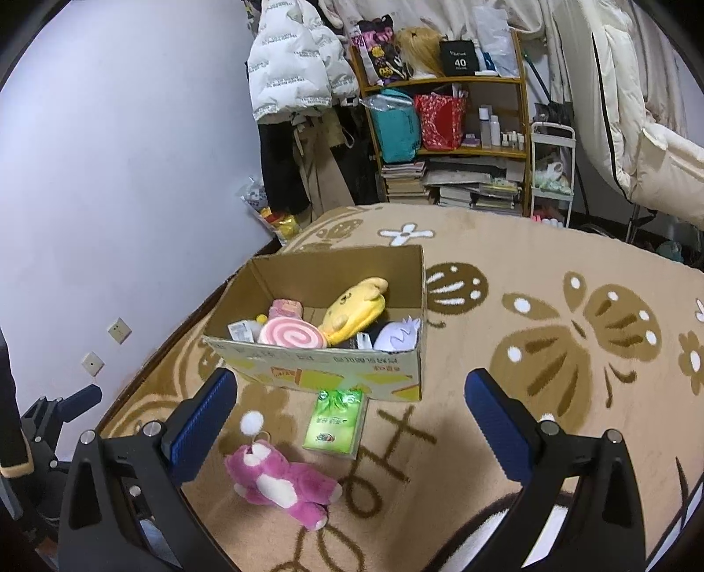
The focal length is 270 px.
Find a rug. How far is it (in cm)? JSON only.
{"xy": [531, 308], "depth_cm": 32.3}
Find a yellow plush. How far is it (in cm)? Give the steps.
Location: (363, 302)
Edge pixels: (323, 336), (387, 283)
Size in pixels = √((387 − 323)² + (336 − 283)²) = 83 px
Actual size ≈ 10.3 cm
Distance from the camera = focal length × actual size / size in pixels = 270 × 10.3 / 83 = 33.5 cm
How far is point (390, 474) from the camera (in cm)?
22.5
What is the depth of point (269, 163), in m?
1.065
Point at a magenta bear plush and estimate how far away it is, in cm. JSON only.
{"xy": [262, 475], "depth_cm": 20.7}
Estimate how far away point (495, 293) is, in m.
0.362
